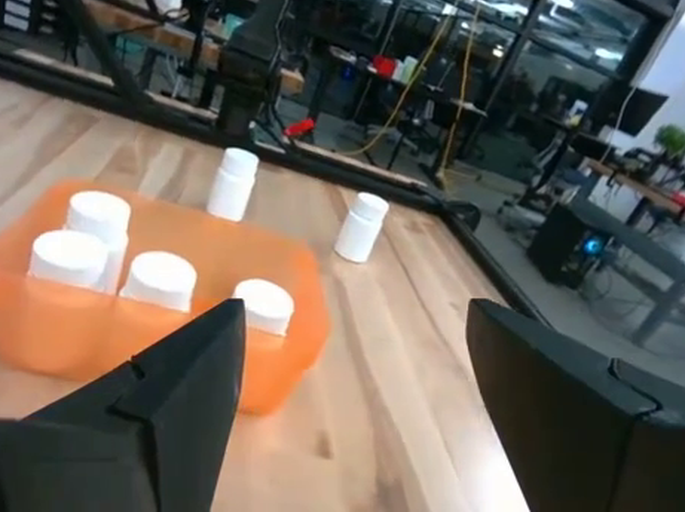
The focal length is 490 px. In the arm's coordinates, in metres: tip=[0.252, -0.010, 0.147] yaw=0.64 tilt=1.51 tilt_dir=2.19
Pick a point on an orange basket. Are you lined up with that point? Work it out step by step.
Orange basket: pixel (27, 327)
Going straight down, the gripper lands: below the image
Error right in the image ≈ -0.126 m
Error up in the image ≈ 0.110 m
Image right, in the arm's axes = (cos(yaw), sin(yaw)) = (cos(0.64), sin(0.64)) = (0.802, 0.597)
Image up, in the arm's axes = (-sin(yaw), cos(yaw)) = (-0.597, 0.802)
Move = error right · image right + error up · image up = -0.126 · (0.802, 0.597) + 0.110 · (-0.597, 0.802) = (-0.167, 0.013) m
Target = tip + move = (0.252, -0.010) + (-0.167, 0.013) = (0.085, 0.003) m
Length of the move = √((-0.167)² + 0.013²) = 0.168 m
Lined up (within 0.02 m)? 0.168 ≥ 0.02, so no
